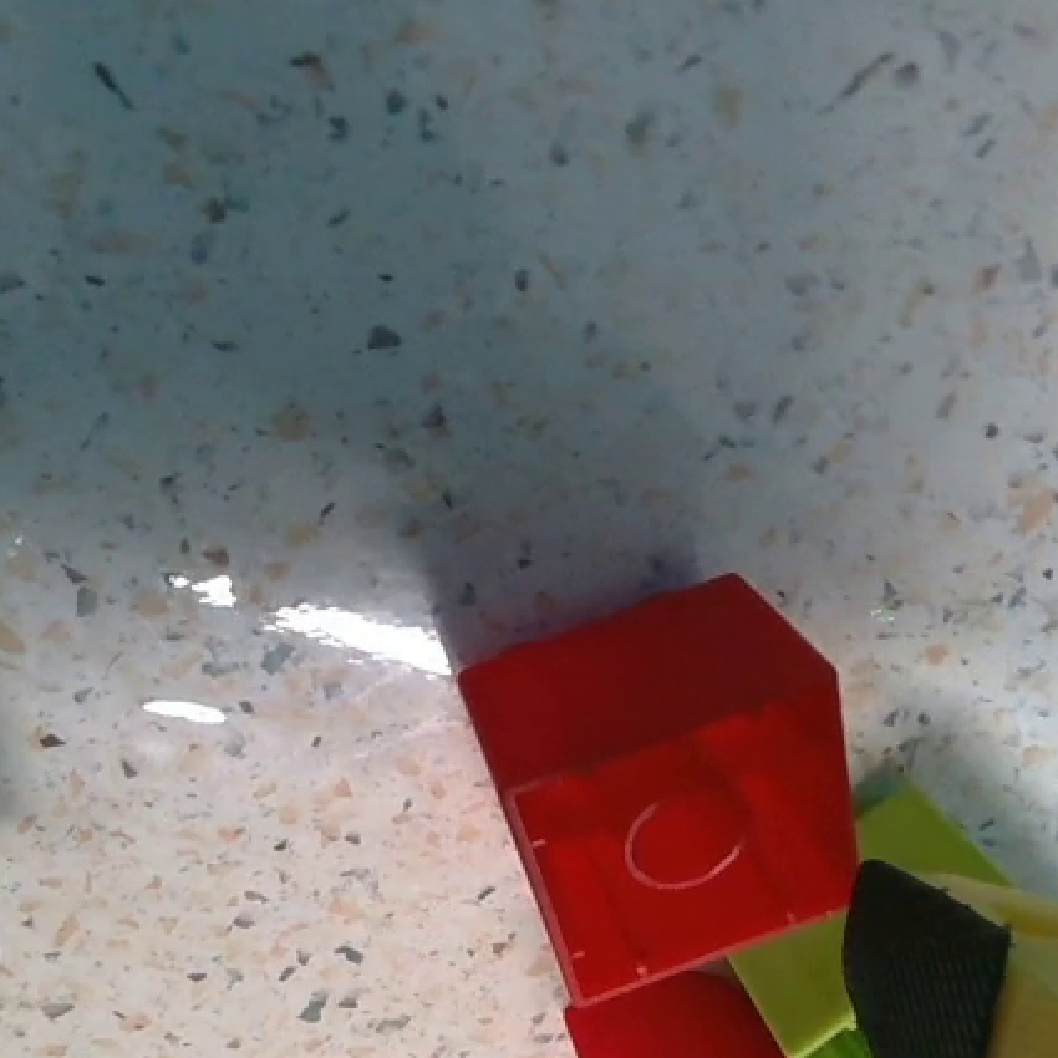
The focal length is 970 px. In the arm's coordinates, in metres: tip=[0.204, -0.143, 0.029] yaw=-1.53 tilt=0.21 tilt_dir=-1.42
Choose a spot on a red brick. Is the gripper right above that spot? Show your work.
Red brick: pixel (670, 787)
Spot straight below the gripper: (383, 784)
Offset right in the picture: about 0.024 m
Offset up in the picture: about 0.014 m
Picture right, in the arm's axes = (cos(yaw), sin(yaw)) = (cos(-1.53), sin(-1.53)) = (0.041, -0.999)
Picture up, in the arm's axes = (-sin(yaw), cos(yaw)) = (0.999, 0.041)
Move = offset right * picture right + offset up * picture up = 0.024 * (0.041, -0.999) + 0.014 * (0.999, 0.041) = (0.015, -0.023) m
Goal = tip + move = (0.204, -0.143) + (0.015, -0.023) = (0.219, -0.166) m
Distance to move = sqrt(0.015^2 + (-0.023)^2) = 0.027 m
Lined up (within 0.02 m)? 0.027 >= 0.02, so no
